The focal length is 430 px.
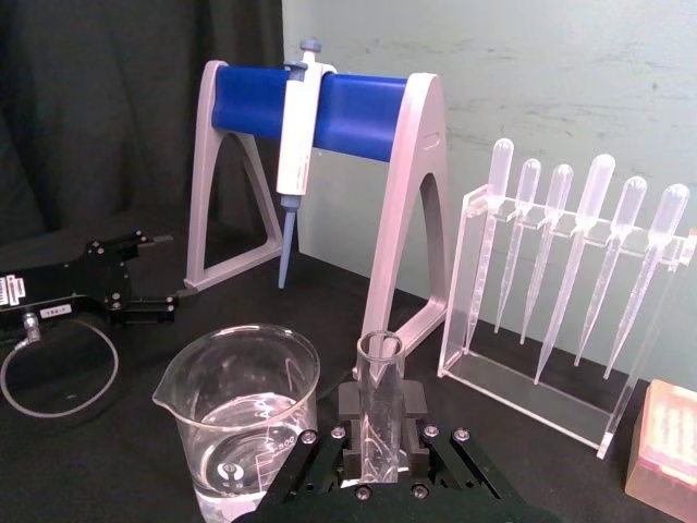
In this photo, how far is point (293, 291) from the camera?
22.43 inches

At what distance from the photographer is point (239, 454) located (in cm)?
23.7

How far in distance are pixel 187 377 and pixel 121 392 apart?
0.559 ft

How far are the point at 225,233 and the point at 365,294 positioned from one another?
29.6 cm

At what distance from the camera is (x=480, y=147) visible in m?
0.736

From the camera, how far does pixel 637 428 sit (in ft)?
1.130

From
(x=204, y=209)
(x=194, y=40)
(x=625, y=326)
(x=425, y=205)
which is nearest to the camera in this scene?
(x=625, y=326)

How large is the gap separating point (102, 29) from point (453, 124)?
0.591 meters

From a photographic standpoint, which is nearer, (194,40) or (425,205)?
(425,205)

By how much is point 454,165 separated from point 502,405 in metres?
0.495

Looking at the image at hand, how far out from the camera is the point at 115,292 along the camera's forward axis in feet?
1.187

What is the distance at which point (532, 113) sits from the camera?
0.668 m

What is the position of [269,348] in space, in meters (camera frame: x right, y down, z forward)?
(-0.056, 0.061, 0.307)

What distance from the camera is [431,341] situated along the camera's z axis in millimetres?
477

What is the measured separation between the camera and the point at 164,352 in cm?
45.4

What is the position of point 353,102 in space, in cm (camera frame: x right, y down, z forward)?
(0.5, -14.2, 38.1)

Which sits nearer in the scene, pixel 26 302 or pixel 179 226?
pixel 26 302

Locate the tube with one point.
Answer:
(380,405)
